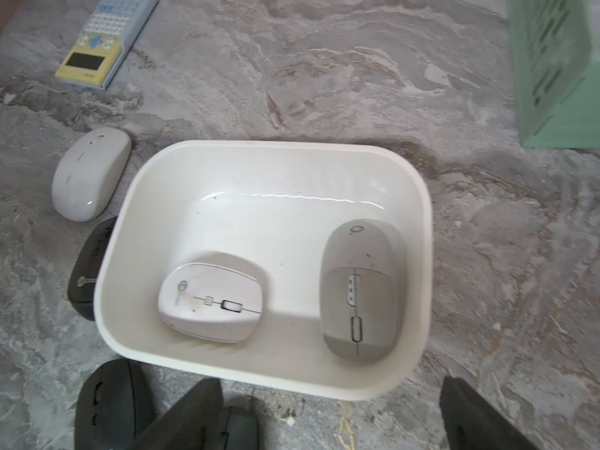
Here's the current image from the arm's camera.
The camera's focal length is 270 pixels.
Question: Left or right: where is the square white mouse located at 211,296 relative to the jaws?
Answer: Left.

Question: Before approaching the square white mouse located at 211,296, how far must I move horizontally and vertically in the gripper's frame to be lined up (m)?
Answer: Left 0.107 m; down 0.059 m.

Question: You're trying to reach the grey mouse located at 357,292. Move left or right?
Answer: Right.

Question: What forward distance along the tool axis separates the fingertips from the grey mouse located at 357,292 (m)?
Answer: 0.104 m.

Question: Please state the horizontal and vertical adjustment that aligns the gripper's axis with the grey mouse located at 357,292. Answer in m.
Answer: Right 0.017 m; down 0.038 m.

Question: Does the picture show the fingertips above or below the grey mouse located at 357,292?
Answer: Below.

